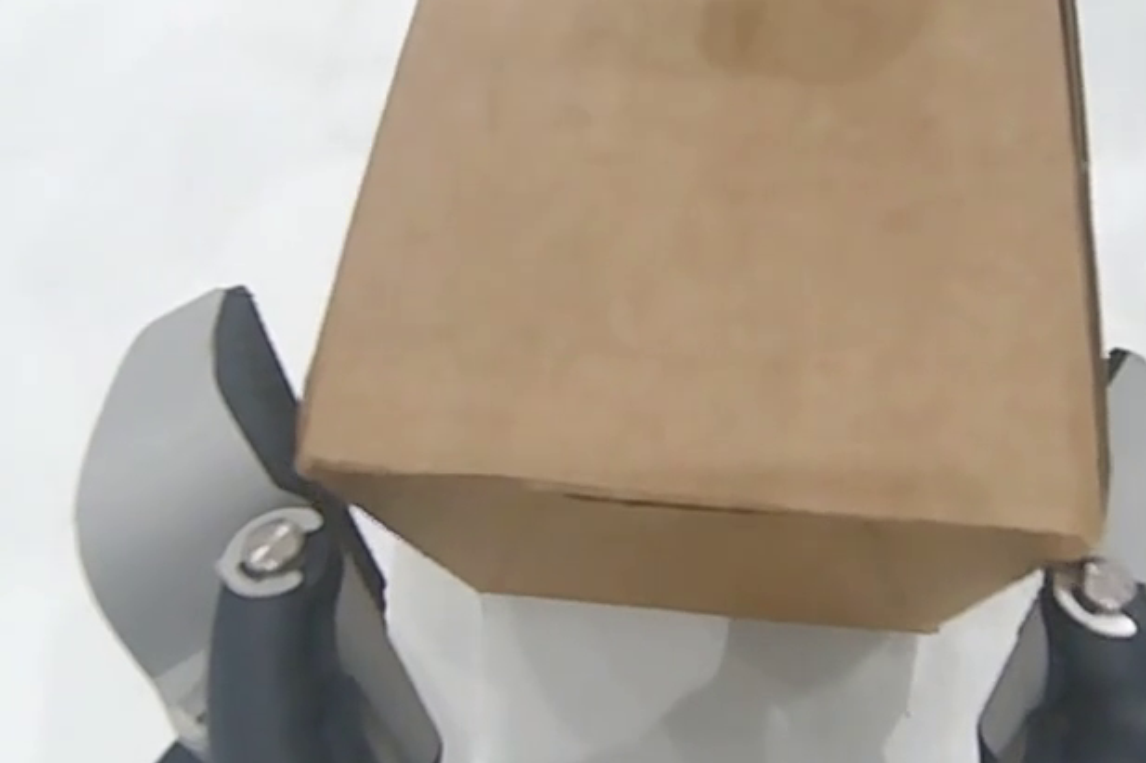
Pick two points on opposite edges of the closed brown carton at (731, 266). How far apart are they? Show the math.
Actual size ≈ 8.0 cm
Edge pixels: (342, 249), (1097, 283)
Size in the image = √((1097 - 342)² + (283 - 249)²) = 756 px
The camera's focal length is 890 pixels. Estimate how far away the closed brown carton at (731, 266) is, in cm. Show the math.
Distance from the camera = focal length × actual size / size in the image = 890 × 8.0 / 756 = 9.4 cm
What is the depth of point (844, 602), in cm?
12.6
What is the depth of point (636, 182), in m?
0.10
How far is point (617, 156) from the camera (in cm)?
9.8
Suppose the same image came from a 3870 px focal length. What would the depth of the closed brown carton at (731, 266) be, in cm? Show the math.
Distance from the camera = focal length × actual size / size in the image = 3870 × 8.0 / 756 = 41.0 cm
